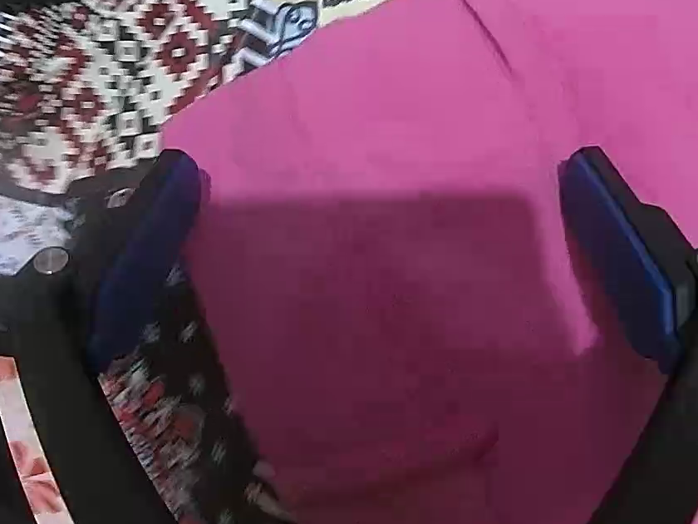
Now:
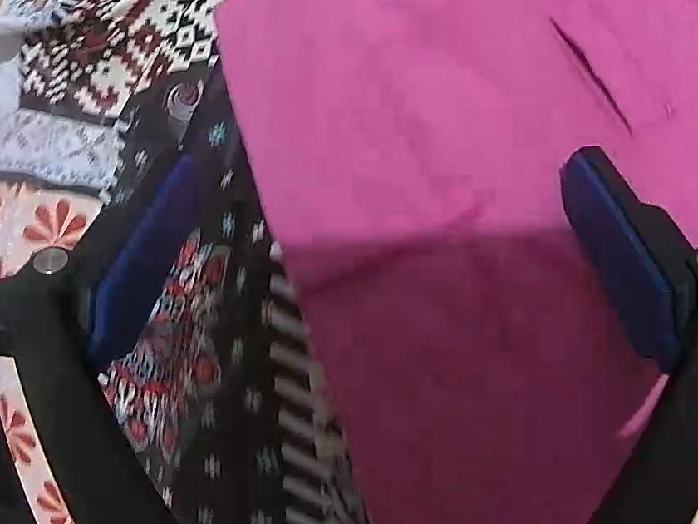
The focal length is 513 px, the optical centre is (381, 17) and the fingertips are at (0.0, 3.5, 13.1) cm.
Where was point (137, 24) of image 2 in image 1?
[74, 88]
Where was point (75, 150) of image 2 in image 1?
[13, 232]
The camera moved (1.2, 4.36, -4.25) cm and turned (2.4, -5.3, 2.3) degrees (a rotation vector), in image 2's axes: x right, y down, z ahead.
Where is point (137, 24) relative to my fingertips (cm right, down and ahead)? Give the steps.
In image 1: (74, 88)
Lens distortion: too large to triangulate
Estimated depth ≈ 26.3 cm
Right of the camera ≈ -13.6 cm
Down from the camera ≈ 0.4 cm
Offset = (right, down, depth) − fingertips = (-13.6, 0.4, 26.3) − (0.0, 3.5, 13.1) = (-13.6, -3.1, 13.2) cm
Would the fingertips close on that exact spot? no
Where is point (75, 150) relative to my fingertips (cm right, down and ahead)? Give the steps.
In image 1: (13, 232)
Lens distortion: too large to triangulate
Estimated depth ≈ 23.1 cm
Right of the camera ≈ -16.3 cm
Down from the camera ≈ 7.1 cm
Offset = (right, down, depth) − fingertips = (-16.3, 7.1, 23.1) − (0.0, 3.5, 13.1) = (-16.3, 3.6, 10.0) cm
Would the fingertips close on that exact spot? no
